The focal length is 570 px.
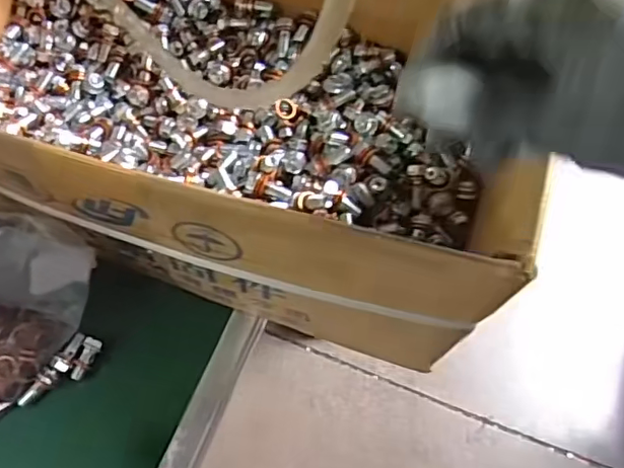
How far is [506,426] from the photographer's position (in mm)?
1100

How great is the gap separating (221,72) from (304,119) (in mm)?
69

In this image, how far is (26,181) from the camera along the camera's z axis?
0.295m

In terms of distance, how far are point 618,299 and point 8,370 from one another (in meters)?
1.267

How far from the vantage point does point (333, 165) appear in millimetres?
380

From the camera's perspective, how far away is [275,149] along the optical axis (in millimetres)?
392

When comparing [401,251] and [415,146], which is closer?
[401,251]

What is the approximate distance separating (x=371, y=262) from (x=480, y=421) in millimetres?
953

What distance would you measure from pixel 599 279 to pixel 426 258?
1.245 metres

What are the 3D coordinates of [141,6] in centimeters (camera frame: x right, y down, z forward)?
(-12.8, -17.1, 41.2)

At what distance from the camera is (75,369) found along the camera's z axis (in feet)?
1.199

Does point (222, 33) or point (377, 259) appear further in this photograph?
point (222, 33)

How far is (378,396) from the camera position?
1111 mm

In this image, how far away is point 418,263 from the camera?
9.80 inches

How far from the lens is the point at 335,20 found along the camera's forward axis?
24.2cm

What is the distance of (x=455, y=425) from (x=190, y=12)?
0.923 m

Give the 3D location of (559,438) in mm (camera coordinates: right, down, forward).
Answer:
(464, 390, 1179)

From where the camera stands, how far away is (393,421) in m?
1.092

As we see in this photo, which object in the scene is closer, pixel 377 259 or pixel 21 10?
pixel 377 259

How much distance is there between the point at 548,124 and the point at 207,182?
22.8 cm

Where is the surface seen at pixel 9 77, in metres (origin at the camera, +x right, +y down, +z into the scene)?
(-0.226, -0.117, 0.400)

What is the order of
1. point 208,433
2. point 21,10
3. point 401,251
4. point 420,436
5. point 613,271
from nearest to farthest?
point 401,251
point 208,433
point 21,10
point 420,436
point 613,271

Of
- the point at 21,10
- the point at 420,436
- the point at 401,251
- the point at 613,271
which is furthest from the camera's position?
the point at 613,271
